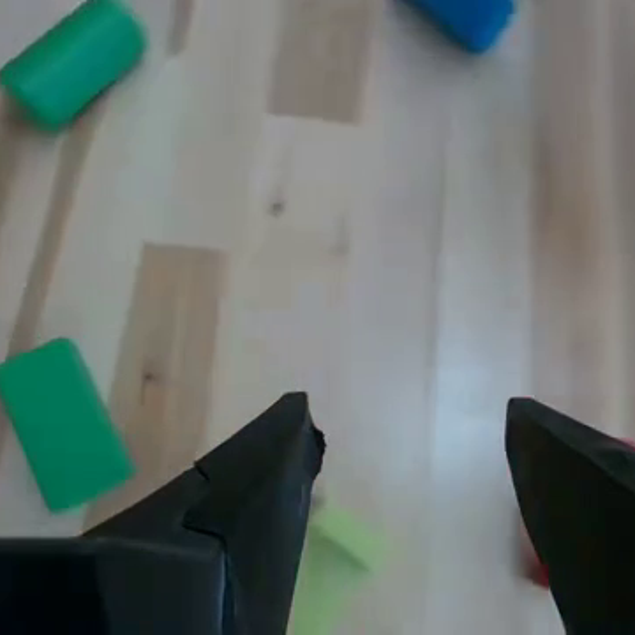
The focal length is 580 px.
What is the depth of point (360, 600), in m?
0.221
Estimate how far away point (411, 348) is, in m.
0.252
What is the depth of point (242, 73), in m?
0.280
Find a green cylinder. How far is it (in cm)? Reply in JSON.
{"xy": [87, 53], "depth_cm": 24.6}
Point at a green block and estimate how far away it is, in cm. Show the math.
Pixel: (71, 440)
Edges: (32, 352), (95, 496)
Apparent size = √((95 - 32)² + (496 - 352)²) = 157 px
Physical size ≈ 5.9 cm
Depth = focal length × physical size / apparent size = 580 × 5.9 / 157 = 21.8 cm
